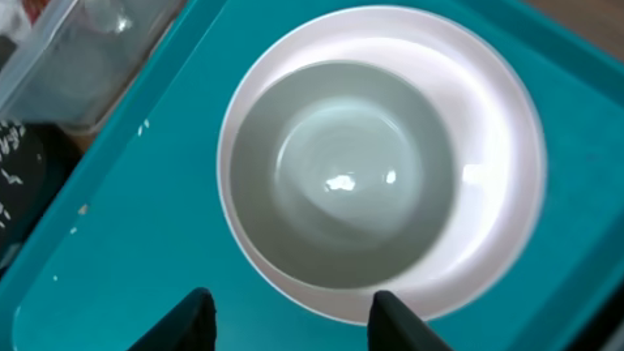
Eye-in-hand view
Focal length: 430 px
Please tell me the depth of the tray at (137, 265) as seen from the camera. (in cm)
29.4 cm.

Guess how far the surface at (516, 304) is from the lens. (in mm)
259 mm.

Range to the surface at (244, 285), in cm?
28.3 cm.

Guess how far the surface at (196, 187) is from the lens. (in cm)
28.8 cm.

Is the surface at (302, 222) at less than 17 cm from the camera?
Nope.

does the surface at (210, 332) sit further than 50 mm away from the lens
Yep.

